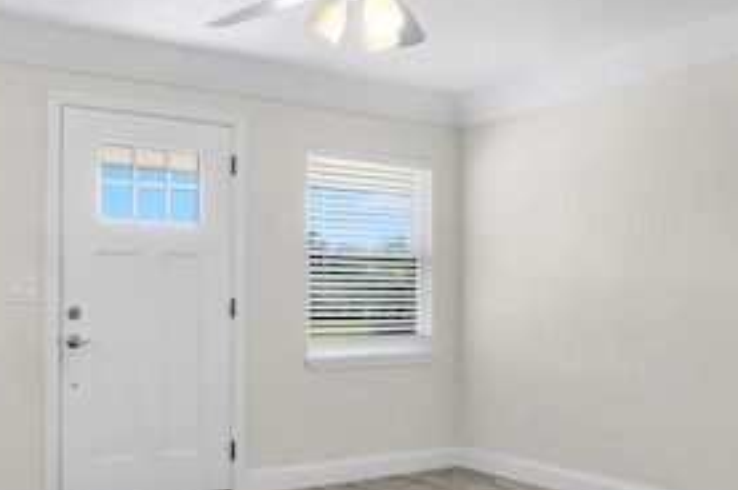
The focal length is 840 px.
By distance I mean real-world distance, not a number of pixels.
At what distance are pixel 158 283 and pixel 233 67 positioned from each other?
1349 millimetres

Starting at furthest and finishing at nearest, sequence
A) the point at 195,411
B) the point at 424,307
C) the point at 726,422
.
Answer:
the point at 424,307
the point at 195,411
the point at 726,422

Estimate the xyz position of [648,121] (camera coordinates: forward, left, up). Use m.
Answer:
(4.69, -1.54, 0.67)

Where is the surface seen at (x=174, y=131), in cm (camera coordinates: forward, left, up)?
(495, 111, 63)

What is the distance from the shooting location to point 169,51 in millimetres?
4892

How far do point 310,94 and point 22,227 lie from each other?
1.93 meters

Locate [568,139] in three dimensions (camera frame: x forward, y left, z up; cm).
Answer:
(519, -122, 62)

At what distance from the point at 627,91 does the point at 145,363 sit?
3.12 m

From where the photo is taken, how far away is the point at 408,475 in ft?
18.1

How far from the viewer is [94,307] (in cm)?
462

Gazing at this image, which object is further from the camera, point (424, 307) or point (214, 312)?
point (424, 307)

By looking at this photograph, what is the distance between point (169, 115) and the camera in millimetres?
4930

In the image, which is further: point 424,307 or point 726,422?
point 424,307

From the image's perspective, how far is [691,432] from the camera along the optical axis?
430cm

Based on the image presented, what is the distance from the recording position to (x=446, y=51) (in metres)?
4.95

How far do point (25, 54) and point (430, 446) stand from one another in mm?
3462

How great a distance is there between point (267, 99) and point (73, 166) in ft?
4.15

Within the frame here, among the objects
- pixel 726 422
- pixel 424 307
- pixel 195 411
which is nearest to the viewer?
pixel 726 422

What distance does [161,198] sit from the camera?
4889 millimetres

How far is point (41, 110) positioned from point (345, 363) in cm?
232

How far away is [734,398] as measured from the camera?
4128 millimetres

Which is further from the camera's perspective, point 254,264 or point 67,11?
point 254,264

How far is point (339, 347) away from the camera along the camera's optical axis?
5.52m
